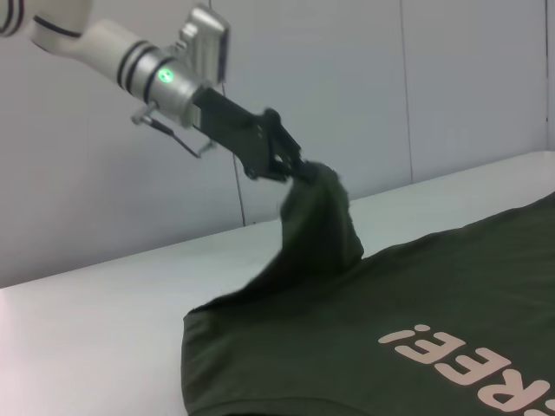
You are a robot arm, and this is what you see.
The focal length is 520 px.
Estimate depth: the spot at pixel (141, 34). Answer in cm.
Somewhere near 84.2 centimeters.

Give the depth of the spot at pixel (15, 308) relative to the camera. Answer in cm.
Approximately 67.7 centimeters.

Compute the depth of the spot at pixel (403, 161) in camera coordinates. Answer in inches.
Looks like 43.1 inches.

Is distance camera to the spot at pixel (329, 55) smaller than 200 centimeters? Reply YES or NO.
YES.

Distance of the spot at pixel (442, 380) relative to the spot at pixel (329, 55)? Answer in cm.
That's roughly 72.3 centimeters.

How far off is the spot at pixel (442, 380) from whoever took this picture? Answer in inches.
It's 15.4 inches away.

